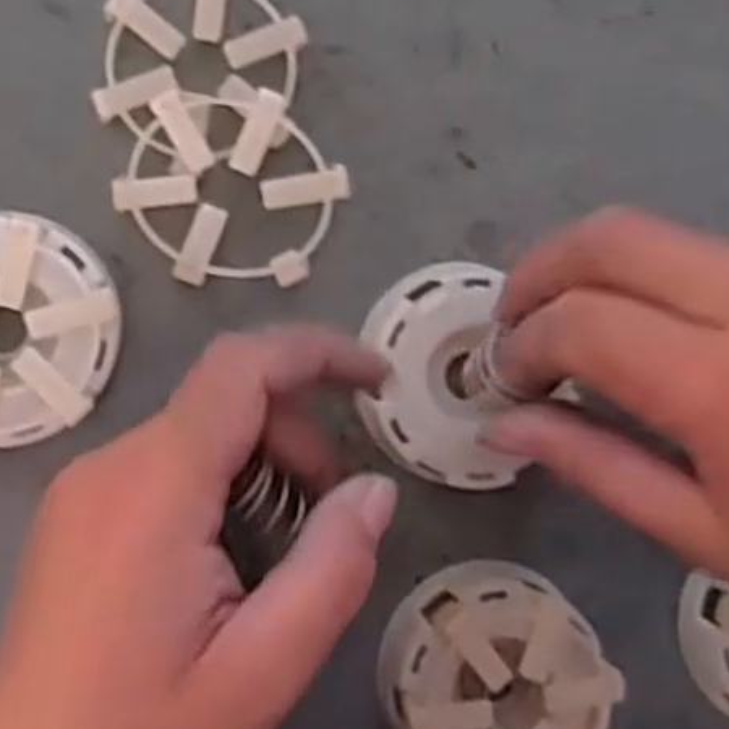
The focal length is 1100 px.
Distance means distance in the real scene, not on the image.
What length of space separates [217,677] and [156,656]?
0.052 ft

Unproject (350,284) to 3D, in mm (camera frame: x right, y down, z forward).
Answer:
(-5, -26, 349)

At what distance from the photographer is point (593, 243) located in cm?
28.0

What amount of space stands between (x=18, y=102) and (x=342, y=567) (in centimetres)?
16.6

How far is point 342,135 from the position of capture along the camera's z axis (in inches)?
13.56

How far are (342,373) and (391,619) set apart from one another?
0.103 metres

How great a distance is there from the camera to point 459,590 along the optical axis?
1.145ft

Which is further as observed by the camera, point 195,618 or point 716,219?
point 716,219

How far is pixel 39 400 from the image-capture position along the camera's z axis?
12.05 inches

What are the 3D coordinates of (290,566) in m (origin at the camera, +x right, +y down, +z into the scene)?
(-0.019, 0.049, 0.278)

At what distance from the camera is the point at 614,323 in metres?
0.272

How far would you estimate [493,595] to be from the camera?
1.140 ft

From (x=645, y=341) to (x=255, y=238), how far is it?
0.412ft

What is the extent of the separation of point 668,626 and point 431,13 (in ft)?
0.698

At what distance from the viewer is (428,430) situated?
0.337m

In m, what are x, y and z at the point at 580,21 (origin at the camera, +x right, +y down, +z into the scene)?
(0.069, -0.111, 0.356)

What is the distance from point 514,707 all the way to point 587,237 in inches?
5.65

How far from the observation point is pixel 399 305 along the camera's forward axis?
0.335 m

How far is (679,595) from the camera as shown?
382mm
